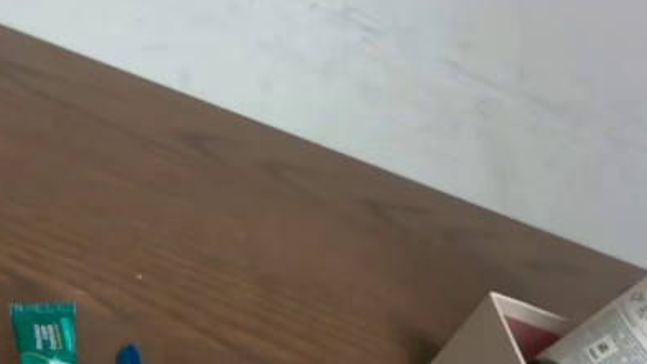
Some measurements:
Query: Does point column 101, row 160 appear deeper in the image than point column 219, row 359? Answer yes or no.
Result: Yes
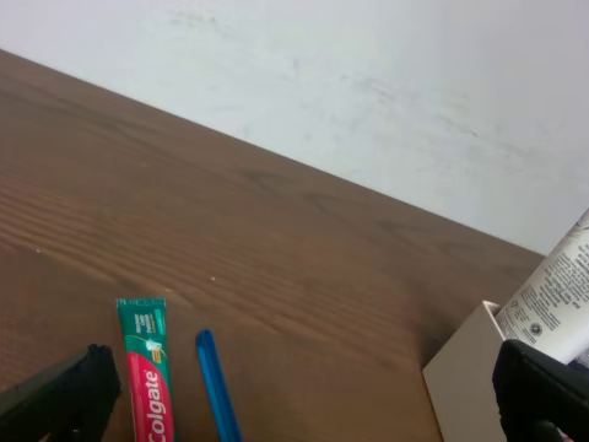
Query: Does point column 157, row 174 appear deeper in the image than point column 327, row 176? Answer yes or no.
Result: No
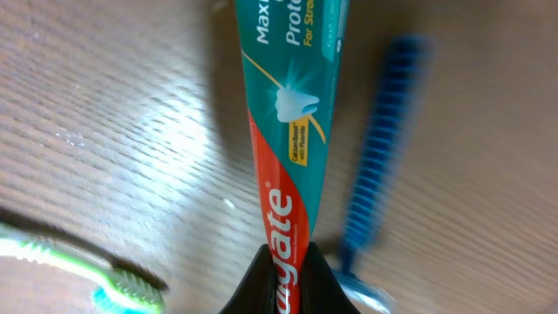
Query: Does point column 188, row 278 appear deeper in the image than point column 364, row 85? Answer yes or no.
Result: Yes
